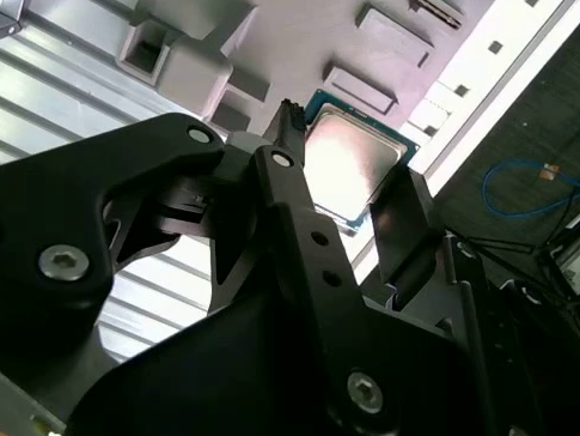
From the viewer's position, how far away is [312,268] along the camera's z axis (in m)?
0.083

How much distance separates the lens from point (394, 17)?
0.327 m

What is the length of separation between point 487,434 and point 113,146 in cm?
8.4

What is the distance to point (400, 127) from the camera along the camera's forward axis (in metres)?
0.375

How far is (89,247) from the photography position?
0.072 meters

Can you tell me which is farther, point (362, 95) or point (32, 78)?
point (32, 78)

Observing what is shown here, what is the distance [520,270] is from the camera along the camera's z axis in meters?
1.438

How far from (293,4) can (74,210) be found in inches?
11.55

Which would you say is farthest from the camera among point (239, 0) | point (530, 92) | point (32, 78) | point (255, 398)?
point (530, 92)

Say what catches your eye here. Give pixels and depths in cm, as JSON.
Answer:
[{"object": "cpu", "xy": [350, 151], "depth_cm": 15.9}]

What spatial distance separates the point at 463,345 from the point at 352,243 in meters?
0.359

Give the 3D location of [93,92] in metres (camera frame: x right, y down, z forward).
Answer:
(-0.157, -0.101, 0.381)

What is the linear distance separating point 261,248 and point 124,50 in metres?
0.271

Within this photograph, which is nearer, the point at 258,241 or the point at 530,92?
the point at 258,241

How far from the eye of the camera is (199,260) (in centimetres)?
47.2

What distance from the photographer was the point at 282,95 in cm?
36.5

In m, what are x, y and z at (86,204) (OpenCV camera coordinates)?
(-0.033, -0.002, 0.079)

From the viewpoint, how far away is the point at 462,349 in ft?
0.300
